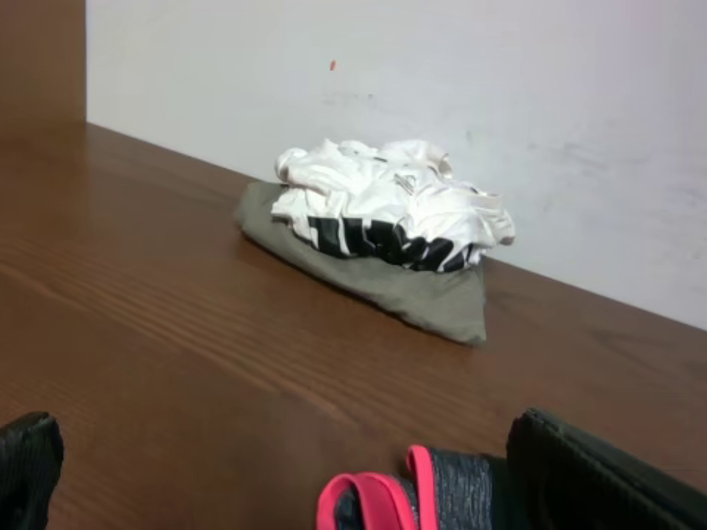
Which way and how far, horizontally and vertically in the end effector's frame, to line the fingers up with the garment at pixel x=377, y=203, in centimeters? Right by 8.2 centimeters; down by 6.9 centimeters.
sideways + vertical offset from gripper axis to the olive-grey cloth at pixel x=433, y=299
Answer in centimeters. Right by 13.1 centimeters; down by 14.3 centimeters.
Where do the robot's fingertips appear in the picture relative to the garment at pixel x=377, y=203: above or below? Below.
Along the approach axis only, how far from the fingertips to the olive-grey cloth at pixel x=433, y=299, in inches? Roughly 11.8 inches.
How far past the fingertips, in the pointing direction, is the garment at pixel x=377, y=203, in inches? Roughly 13.6 inches.
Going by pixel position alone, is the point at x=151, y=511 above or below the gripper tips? Below.
